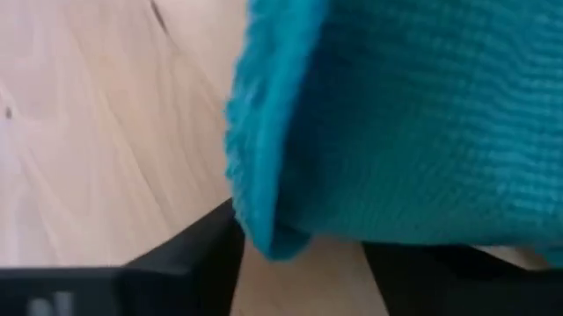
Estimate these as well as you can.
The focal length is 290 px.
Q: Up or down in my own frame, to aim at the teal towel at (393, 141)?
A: Up.
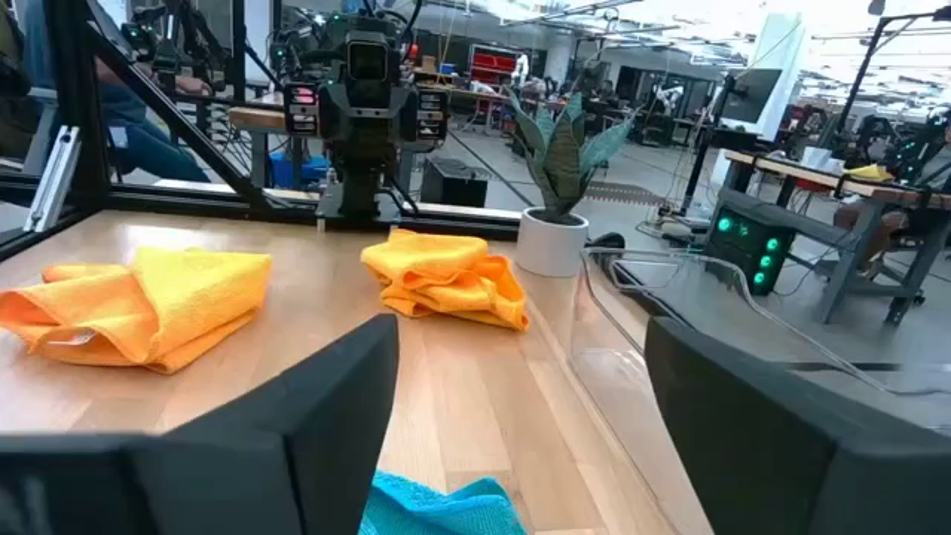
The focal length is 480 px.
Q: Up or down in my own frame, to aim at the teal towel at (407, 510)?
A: Down.
